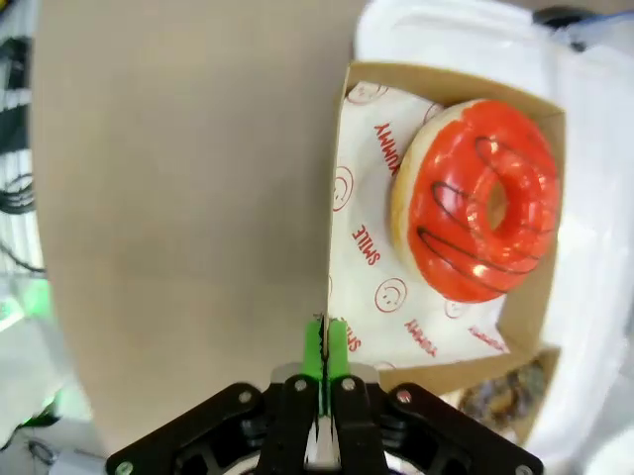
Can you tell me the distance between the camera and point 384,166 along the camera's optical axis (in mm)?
148

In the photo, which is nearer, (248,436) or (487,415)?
(248,436)

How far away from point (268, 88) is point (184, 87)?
0.187ft

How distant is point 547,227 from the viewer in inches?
5.45

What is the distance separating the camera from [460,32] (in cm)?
20.1

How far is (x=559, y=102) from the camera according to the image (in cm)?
22.5

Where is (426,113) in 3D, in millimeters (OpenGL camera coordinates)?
(47, 58, -144)

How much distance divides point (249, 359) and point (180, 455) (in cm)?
19.9

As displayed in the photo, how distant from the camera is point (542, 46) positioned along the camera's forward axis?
0.209m

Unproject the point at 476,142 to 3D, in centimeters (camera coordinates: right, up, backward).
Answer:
(6.1, 4.0, -12.4)

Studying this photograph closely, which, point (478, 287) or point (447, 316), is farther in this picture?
point (447, 316)

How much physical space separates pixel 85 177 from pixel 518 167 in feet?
0.882

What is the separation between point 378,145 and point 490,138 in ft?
0.153

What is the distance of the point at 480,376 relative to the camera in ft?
0.576

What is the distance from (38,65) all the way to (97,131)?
0.290 feet

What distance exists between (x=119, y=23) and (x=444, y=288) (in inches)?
10.54

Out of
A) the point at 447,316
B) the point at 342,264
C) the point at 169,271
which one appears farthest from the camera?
the point at 169,271

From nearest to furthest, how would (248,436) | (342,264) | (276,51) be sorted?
(248,436) < (342,264) < (276,51)

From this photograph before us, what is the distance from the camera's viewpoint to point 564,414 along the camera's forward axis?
1.056 ft

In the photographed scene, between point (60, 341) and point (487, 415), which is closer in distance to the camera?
point (487, 415)

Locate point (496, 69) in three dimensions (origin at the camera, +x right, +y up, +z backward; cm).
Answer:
(12.9, 12.7, -21.4)

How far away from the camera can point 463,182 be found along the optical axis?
126 mm

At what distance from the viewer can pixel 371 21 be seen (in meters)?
0.183
